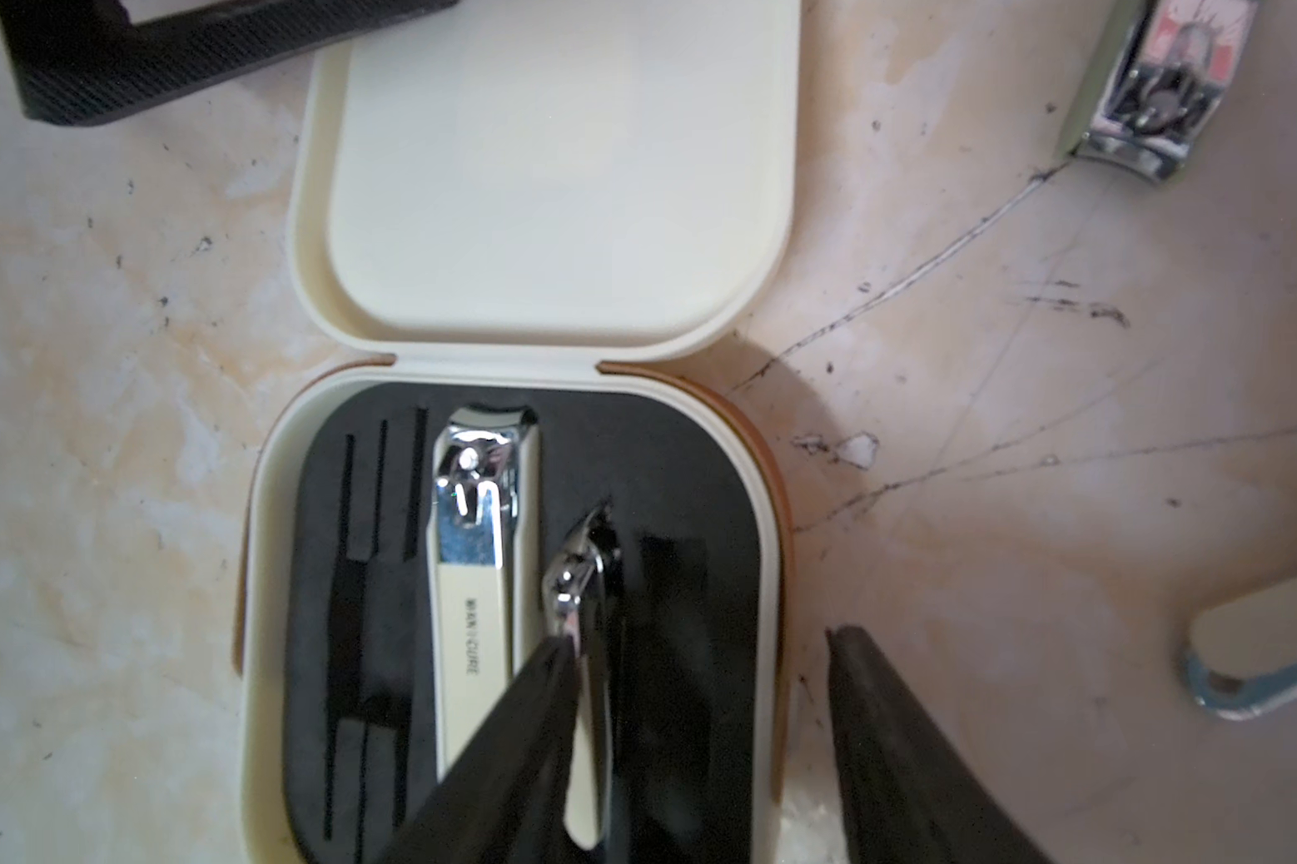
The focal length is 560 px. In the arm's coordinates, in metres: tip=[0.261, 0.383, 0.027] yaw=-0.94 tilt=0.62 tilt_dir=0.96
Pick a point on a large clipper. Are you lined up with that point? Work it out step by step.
Large clipper: pixel (480, 553)
Spot straight below the gripper: (693, 684)
Gap right in the picture ≈ -0.039 m
Gap up in the picture ≈ 0.020 m
Picture right, in the arm's axes = (cos(yaw), sin(yaw)) = (cos(-0.94), sin(-0.94)) = (0.590, -0.808)
Picture up, in the arm's axes = (-sin(yaw), cos(yaw)) = (0.808, 0.590)
Move = gap right × picture right + gap up × picture up = -0.039 × (0.590, -0.808) + 0.020 × (0.808, 0.590) = (-0.007, 0.043) m
New position = tip + move = (0.261, 0.383) + (-0.007, 0.043) = (0.254, 0.426) m
Distance to move = √((-0.007)² + 0.043²) = 0.044 m
Lined up (within 0.02 m)? 0.044 ≥ 0.02, so no
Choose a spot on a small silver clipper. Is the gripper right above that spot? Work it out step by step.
Small silver clipper: pixel (584, 589)
Spot straight below the gripper: (693, 684)
Gap right in the picture ≈ -0.019 m
Gap up in the picture ≈ 0.014 m
Picture right, in the arm's axes = (cos(yaw), sin(yaw)) = (cos(-0.94), sin(-0.94)) = (0.590, -0.808)
Picture up, in the arm's axes = (-sin(yaw), cos(yaw)) = (0.808, 0.590)
Move = gap right × picture right + gap up × picture up = -0.019 × (0.590, -0.808) + 0.014 × (0.808, 0.590) = (0.000, 0.024) m
New position = tip + move = (0.261, 0.383) + (0.000, 0.024) = (0.261, 0.407) m
Distance to move = √(0.000² + 0.024²) = 0.024 m
Lined up (within 0.02 m)? 0.024 ≥ 0.02, so no
